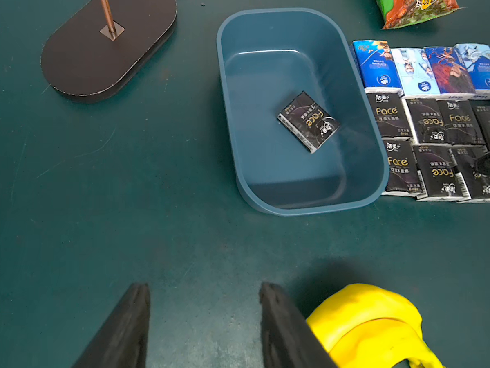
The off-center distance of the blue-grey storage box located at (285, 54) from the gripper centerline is 11.3 cm right.
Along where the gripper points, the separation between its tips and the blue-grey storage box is 34.6 cm.
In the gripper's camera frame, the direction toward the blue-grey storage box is up.
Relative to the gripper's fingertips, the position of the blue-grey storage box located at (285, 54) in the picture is higher.
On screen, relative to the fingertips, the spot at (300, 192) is higher.
